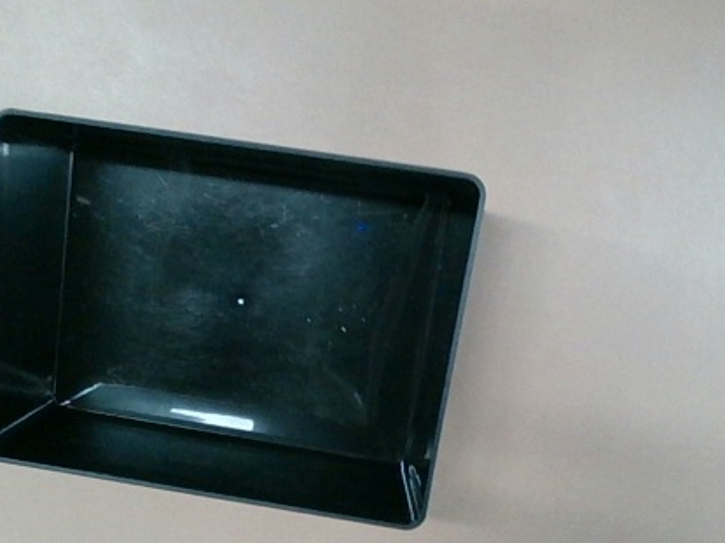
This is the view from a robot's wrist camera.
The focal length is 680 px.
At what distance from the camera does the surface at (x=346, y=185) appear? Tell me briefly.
The surface at (x=346, y=185) appears at a camera distance of 52.1cm.
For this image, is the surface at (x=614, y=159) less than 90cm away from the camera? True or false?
True.
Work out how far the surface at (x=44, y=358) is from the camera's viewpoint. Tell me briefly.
The scene depth at the surface at (x=44, y=358) is 52.1cm.
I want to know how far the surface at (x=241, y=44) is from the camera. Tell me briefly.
The surface at (x=241, y=44) sits 52.6cm from the camera.
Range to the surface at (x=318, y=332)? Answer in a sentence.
The surface at (x=318, y=332) has a depth from the camera of 53.6cm.
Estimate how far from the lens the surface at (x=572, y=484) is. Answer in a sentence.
Seen from the camera, the surface at (x=572, y=484) lies at a depth of 54.9cm.
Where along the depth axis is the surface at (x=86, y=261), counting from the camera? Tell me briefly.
The scene depth at the surface at (x=86, y=261) is 53.1cm.
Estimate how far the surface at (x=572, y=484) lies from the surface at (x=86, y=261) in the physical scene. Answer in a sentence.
In the real scene, the surface at (x=86, y=261) and the surface at (x=572, y=484) are separated by 43.3cm, point to point.
